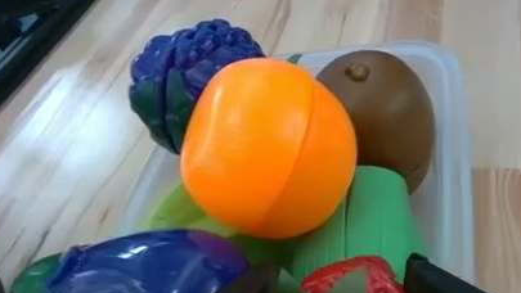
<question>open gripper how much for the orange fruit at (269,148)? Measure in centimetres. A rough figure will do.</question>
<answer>5</answer>
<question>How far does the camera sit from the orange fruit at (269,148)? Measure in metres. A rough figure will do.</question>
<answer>0.11</answer>
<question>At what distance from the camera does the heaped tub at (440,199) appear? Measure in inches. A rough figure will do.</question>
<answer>7</answer>
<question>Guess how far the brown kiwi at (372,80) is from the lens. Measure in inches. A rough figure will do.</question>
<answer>6</answer>
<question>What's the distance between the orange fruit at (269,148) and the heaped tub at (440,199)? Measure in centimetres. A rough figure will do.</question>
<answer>11</answer>
